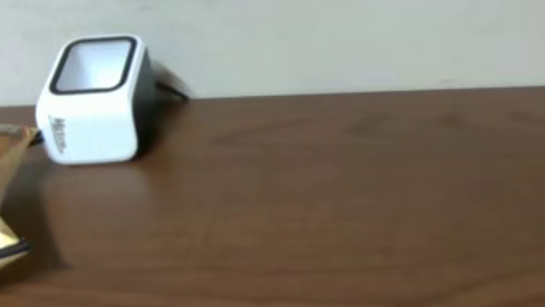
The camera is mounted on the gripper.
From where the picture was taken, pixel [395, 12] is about 21.9 in away.
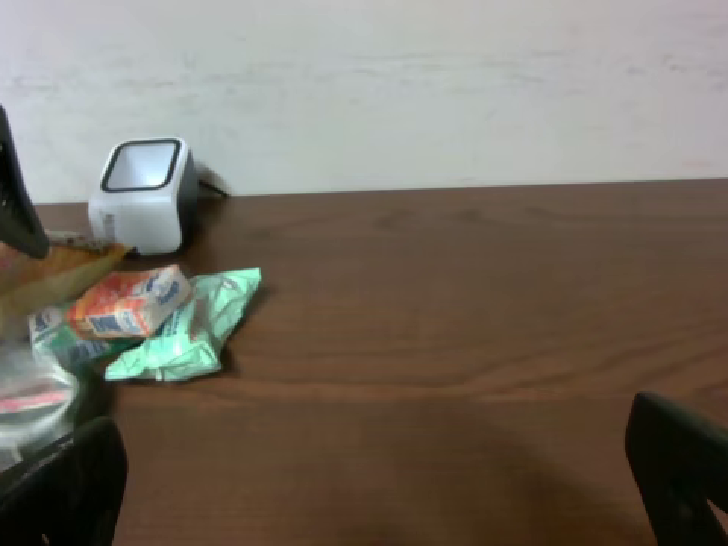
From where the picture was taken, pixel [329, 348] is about 14.6 in away.
